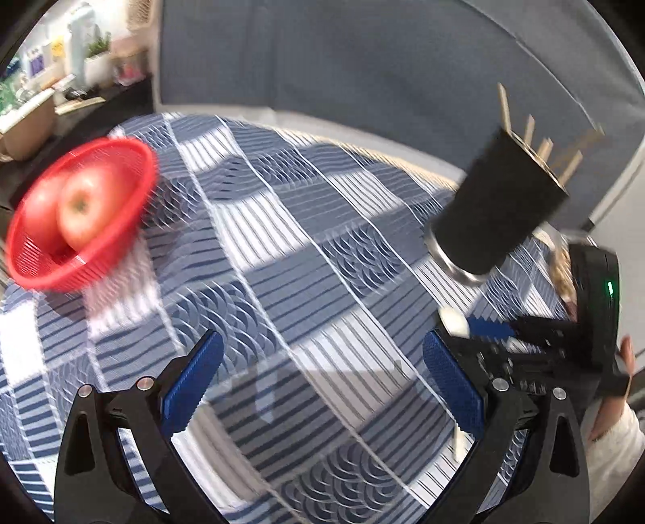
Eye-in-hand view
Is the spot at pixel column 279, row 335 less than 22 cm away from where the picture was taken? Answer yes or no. yes
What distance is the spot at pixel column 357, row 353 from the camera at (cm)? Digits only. 18.2
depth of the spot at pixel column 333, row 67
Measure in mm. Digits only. 300
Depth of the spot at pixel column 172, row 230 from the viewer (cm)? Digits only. 19.6
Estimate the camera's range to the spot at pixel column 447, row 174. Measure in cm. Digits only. 42.0
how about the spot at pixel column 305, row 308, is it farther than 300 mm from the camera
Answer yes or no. no
